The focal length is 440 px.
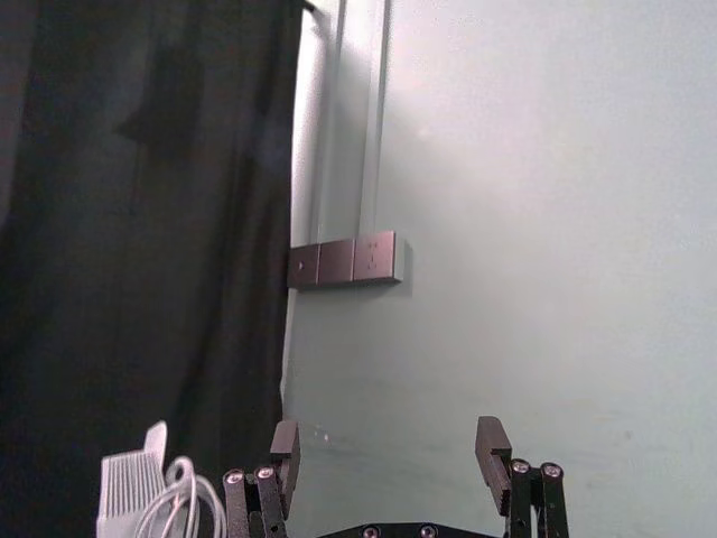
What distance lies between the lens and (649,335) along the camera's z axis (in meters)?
0.568

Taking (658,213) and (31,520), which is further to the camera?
(31,520)

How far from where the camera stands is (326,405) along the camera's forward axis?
0.842 m

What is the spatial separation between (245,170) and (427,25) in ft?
1.580

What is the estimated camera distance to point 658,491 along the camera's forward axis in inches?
20.88

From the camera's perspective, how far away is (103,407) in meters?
0.733

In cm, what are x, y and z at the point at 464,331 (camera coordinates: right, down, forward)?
(17.3, 9.9, 71.4)

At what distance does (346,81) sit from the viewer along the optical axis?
100.4cm

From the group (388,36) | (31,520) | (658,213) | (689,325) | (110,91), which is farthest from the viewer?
(388,36)

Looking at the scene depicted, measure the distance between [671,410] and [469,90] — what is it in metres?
0.598

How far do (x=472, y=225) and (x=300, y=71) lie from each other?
0.641m

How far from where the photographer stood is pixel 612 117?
2.135ft

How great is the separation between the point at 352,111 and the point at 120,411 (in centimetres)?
74.6

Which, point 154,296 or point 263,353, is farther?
point 263,353

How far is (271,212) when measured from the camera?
37.73 inches

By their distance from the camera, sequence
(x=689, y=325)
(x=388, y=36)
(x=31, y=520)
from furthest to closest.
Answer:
(x=388, y=36), (x=31, y=520), (x=689, y=325)

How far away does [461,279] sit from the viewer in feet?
2.418

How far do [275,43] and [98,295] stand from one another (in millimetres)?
701

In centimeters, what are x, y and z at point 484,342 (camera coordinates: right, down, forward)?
(19.9, 11.3, 69.2)

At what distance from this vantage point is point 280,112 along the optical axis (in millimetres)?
1034

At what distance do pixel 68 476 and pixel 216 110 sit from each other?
725 mm

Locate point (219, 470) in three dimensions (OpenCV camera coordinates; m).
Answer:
(-0.260, 0.375, 0.821)

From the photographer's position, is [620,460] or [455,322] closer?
[620,460]
